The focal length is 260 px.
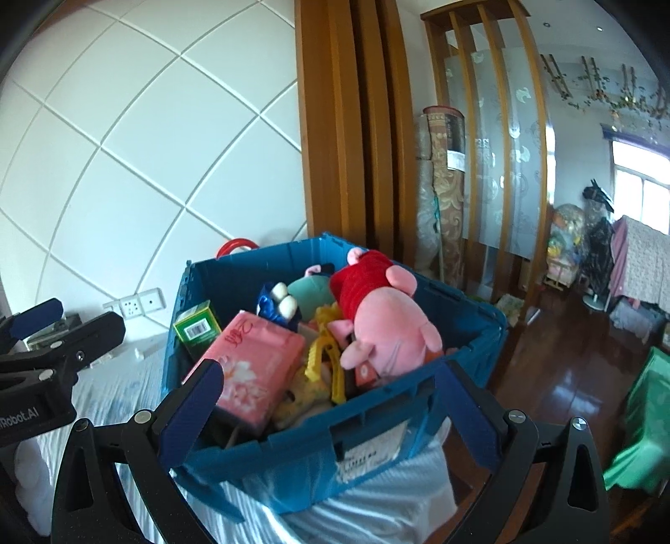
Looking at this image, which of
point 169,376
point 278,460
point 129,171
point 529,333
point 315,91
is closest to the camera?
point 278,460

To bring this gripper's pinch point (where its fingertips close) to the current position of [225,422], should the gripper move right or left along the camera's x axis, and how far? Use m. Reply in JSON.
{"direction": "left", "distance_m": 0.104}

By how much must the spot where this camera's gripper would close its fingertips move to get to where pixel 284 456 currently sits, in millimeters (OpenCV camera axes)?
(-35, 91, 31)

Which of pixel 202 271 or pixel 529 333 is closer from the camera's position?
pixel 202 271

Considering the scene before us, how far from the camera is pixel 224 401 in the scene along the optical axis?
21.5 cm

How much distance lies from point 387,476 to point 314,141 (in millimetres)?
887

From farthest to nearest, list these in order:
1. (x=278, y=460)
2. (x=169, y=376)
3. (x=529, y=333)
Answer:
(x=529, y=333)
(x=169, y=376)
(x=278, y=460)

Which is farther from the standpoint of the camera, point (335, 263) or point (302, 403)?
point (335, 263)

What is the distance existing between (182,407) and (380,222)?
930mm

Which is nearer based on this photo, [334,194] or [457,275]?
[334,194]

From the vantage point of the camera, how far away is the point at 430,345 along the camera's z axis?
0.271 meters

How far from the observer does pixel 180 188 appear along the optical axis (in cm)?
67.4

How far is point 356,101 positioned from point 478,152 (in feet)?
2.156

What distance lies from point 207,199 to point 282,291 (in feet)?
1.931

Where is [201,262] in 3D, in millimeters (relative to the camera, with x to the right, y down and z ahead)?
(-311, -56, 572)

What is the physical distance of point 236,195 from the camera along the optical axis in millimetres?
775

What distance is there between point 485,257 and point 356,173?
2.814 feet

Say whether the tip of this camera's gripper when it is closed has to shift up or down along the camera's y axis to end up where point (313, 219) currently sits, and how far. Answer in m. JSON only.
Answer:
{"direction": "up", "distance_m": 0.255}

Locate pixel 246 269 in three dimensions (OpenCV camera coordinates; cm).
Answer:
(-21.3, -4.1, 63.2)

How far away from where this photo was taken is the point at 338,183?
829mm

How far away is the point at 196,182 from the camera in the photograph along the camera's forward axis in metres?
0.694

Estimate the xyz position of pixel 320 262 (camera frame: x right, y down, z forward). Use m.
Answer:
(-0.027, -0.065, 0.718)

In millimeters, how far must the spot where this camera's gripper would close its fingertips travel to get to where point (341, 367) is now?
157

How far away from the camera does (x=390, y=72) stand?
0.718m

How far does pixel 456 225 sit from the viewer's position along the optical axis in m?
1.038

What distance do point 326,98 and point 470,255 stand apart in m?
0.971

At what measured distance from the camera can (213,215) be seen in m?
0.758
